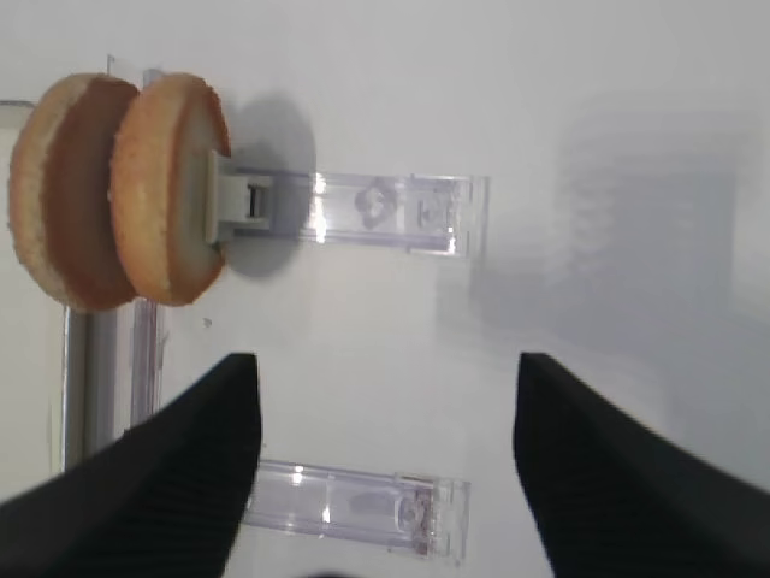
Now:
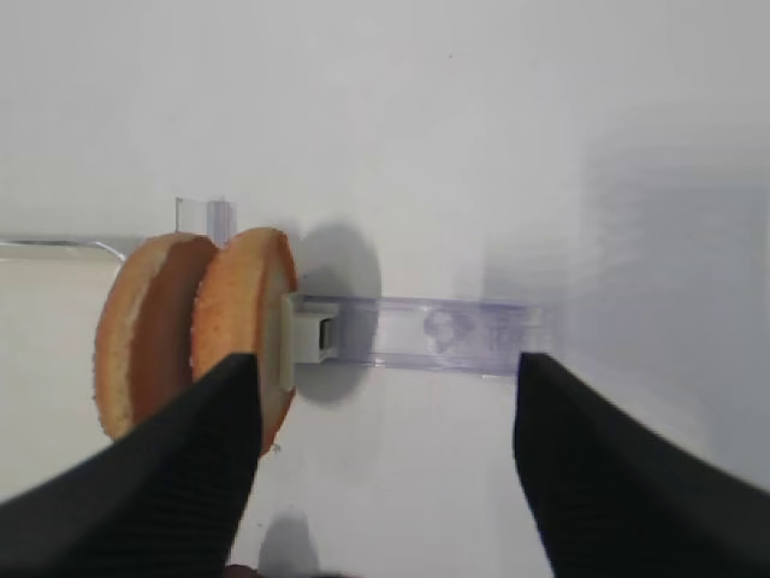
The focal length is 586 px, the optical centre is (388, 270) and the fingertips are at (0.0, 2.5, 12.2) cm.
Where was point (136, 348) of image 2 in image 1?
[50, 171]
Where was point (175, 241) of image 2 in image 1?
[96, 77]
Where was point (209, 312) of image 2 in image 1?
[127, 141]
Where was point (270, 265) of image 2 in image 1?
[193, 105]
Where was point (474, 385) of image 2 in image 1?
[402, 261]
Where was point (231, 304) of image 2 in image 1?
[148, 133]
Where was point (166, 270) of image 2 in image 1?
[86, 103]
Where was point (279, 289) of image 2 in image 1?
[207, 143]
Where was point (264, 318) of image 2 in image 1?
[184, 155]
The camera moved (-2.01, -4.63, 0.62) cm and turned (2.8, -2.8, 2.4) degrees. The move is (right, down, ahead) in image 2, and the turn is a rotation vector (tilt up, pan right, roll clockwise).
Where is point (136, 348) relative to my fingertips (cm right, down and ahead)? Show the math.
Same point in image 1: (50, 171)
Lens distortion: small
Without the rotation = (50, 171) rotated by (-2.8, 2.8, -2.4) degrees = (86, 216)
Shift in y = 216 - 348 = -132 px
Pixels from centre = 216 - 270 = -54 px
Depth = (focal length × move down - pixels from centre × move ahead) / shift = (586 × (-4.63) - (-54) × 0.62) / (-132) = (-2713.18 - (-33.48)) / (-132) = -2679.7 / (-132) = 20.3 cm
Right of the camera = (x - centre x) × depth / focal length = (136 - 388) × 20.3 / 586 = -8.7 cm
Down from the camera = (y - centre y) × depth / focal length = (348 - 270) × 20.3 / 586 = 2.7 cm
Offset = (right, down, depth) - fingertips = (-8.7, 2.7, 20.3) - (0.0, 2.5, 12.2) = (-8.7, 0.2, 8.1) cm
Is that point where the fingertips would close? no
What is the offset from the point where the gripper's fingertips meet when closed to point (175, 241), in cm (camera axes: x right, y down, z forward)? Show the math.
Same point in image 1: (96, 77)
Lens distortion: small
Without the rotation = (96, 77) rotated by (-2.8, 2.8, -2.4) degrees = (128, 124)
Shift in y = 124 - 241 = -117 px
Pixels from centre = 124 - 270 = -146 px
Depth = (focal length × move down - pixels from centre × move ahead) / shift = (586 × (-4.63) - (-146) × 0.62) / (-117) = (-2713.18 - (-90.52)) / (-117) = -2622.66 / (-117) = 22.4 cm
Right of the camera = (x - centre x) × depth / focal length = (175 - 388) × 22.4 / 586 = -8.1 cm
Down from the camera = (y - centre y) × depth / focal length = (241 - 270) × 22.4 / 586 = -1.1 cm
Offset = (right, down, depth) - fingertips = (-8.1, -1.1, 22.4) - (0.0, 2.5, 12.2) = (-8.1, -3.6, 10.2) cm
Is that point where the fingertips would close? no
